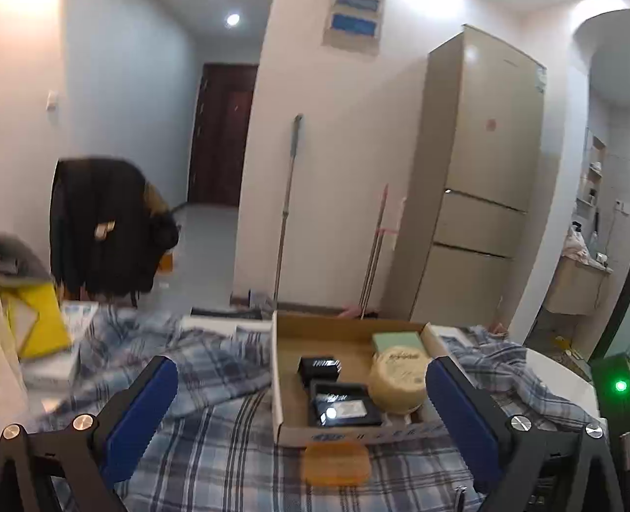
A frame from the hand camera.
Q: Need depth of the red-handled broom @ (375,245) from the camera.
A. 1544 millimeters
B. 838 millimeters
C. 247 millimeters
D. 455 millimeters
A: A
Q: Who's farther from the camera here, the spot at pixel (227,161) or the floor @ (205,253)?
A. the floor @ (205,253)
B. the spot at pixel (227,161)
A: B
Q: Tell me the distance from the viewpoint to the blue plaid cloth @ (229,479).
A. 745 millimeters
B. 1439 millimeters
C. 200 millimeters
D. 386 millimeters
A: C
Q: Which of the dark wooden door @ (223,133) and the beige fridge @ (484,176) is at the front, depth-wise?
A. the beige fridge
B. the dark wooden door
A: A
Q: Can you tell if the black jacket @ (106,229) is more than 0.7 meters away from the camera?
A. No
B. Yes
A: B
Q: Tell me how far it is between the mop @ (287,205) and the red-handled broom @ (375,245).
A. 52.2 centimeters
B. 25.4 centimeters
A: A
